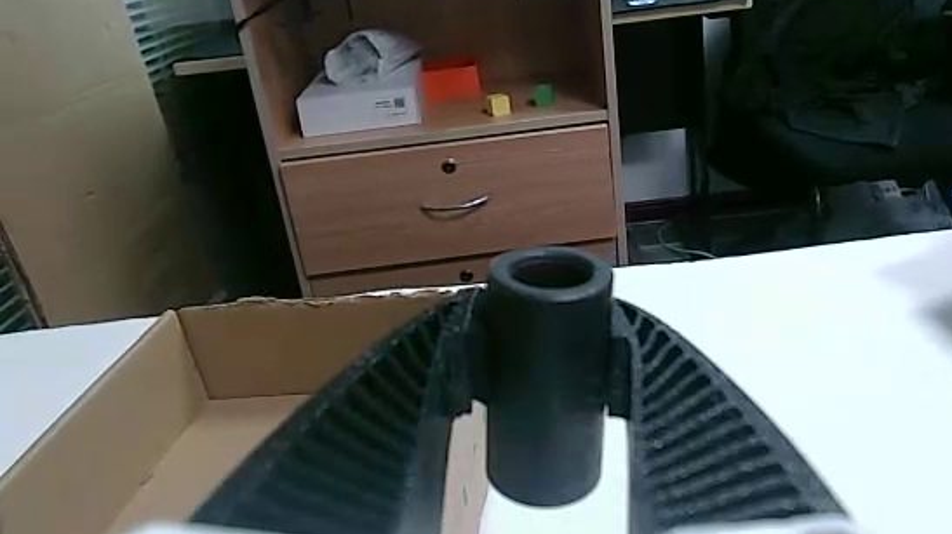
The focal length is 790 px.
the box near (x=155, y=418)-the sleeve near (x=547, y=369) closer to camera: sleeve
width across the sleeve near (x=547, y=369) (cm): 2.0
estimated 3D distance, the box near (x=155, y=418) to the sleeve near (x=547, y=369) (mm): 266
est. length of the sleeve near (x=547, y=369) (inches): 1.7
